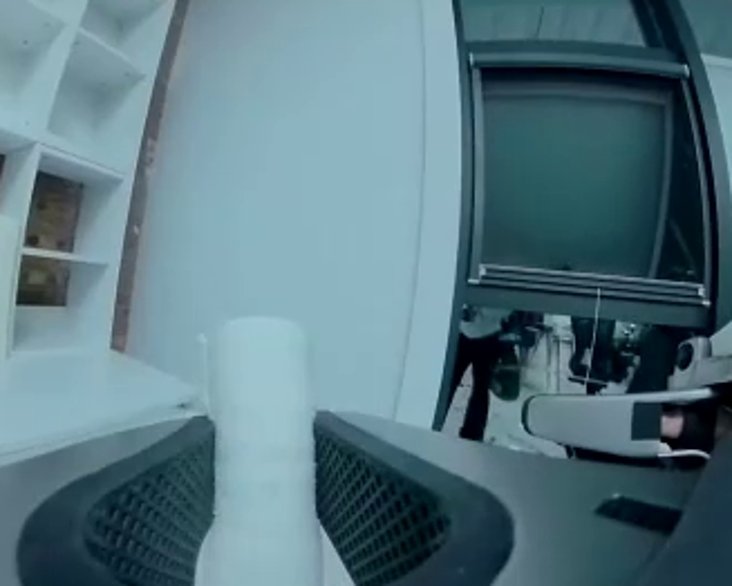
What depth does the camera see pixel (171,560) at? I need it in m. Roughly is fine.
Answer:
I'd estimate 0.08 m.
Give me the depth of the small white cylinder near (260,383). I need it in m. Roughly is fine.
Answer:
Roughly 0.11 m from the viewpoint.
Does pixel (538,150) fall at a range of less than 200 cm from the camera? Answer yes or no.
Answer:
yes
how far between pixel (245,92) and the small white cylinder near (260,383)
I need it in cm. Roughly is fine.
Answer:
Best guess: 120 cm.
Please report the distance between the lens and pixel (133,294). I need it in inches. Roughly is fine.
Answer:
Its depth is about 42 in.
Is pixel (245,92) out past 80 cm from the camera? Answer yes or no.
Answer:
yes
